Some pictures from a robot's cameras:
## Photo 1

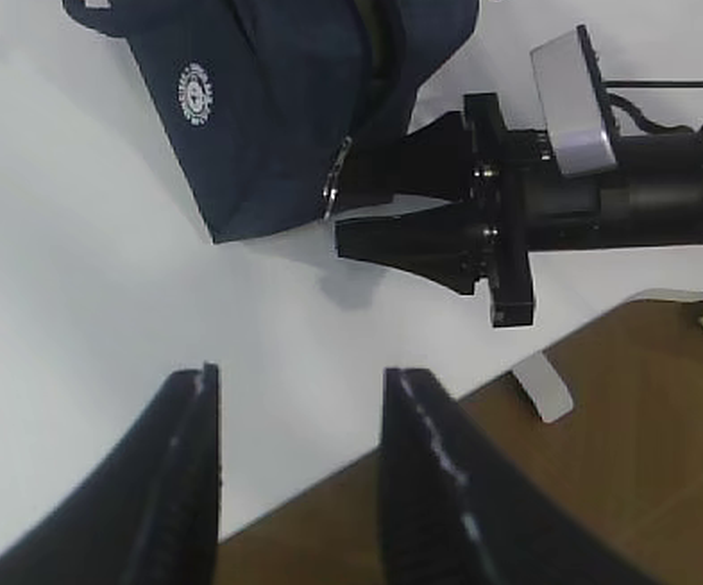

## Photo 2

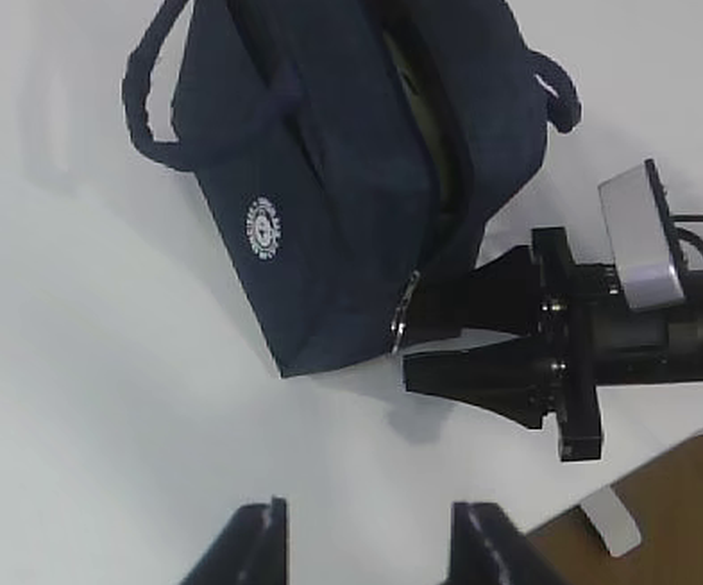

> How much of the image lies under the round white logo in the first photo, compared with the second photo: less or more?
more
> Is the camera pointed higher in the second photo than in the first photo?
yes
